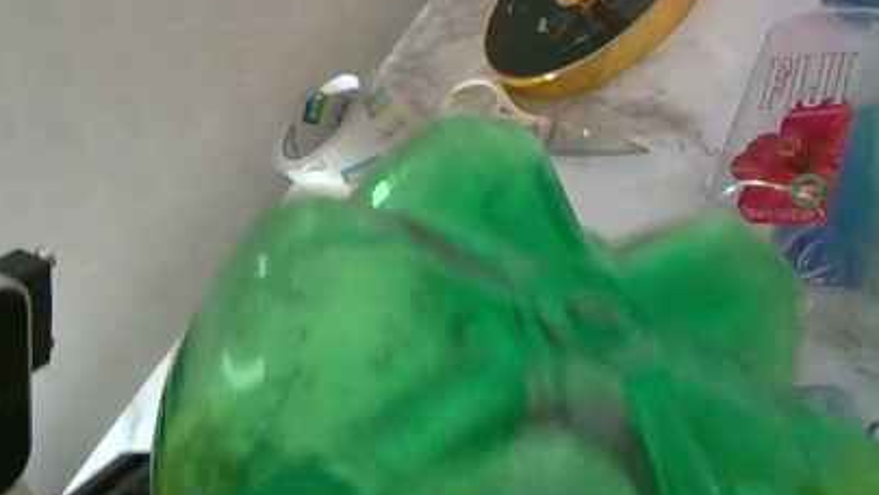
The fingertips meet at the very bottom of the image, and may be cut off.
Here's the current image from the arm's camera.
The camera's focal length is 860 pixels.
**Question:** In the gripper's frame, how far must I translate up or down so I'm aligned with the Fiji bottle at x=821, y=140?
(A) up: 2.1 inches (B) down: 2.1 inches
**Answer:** B

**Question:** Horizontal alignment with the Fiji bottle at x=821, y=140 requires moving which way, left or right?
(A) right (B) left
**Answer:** A

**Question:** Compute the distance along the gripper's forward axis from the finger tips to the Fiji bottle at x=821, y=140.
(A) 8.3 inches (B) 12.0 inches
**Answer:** A

